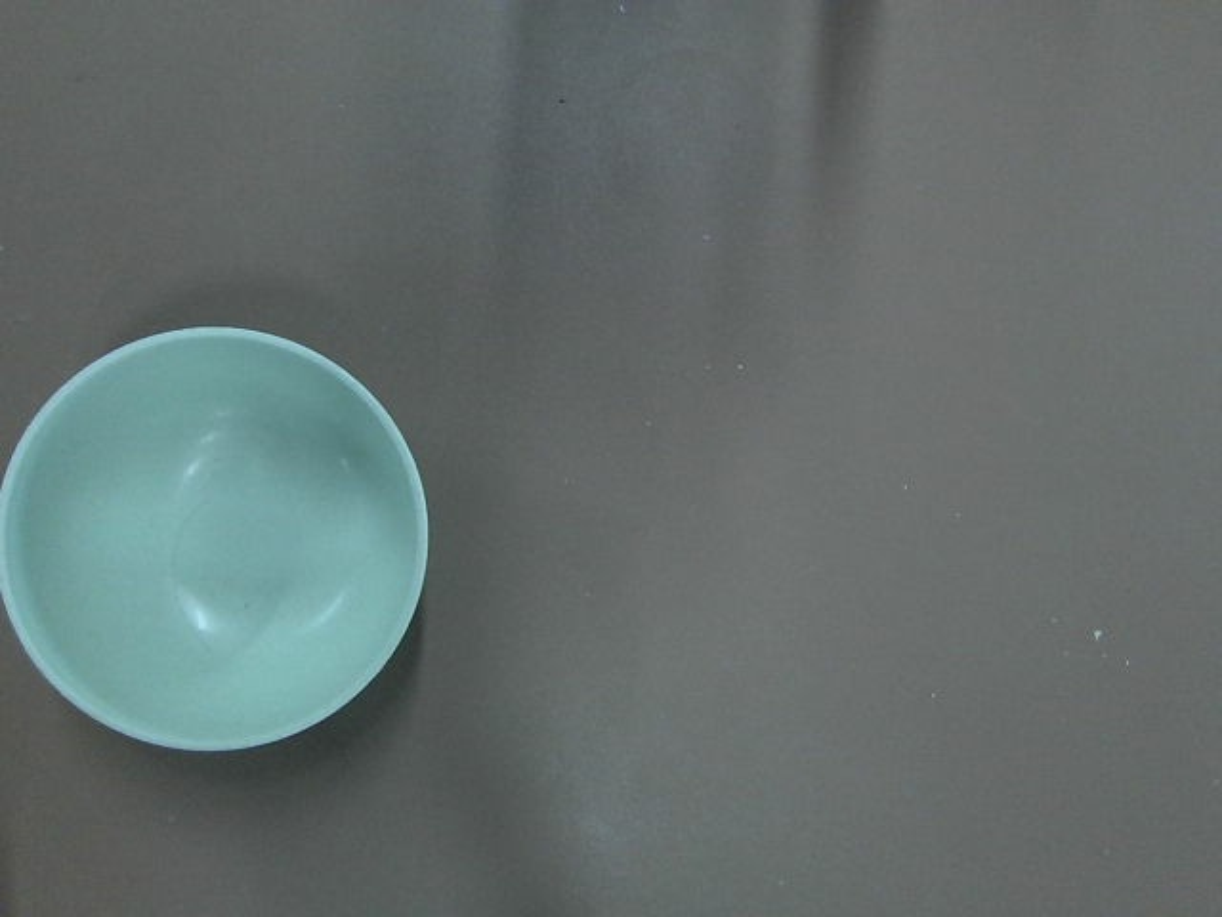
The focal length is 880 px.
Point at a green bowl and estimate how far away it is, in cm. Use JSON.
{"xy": [214, 526], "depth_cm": 32.9}
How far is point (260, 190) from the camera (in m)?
0.338
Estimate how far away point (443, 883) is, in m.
0.339
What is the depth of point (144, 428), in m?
0.309
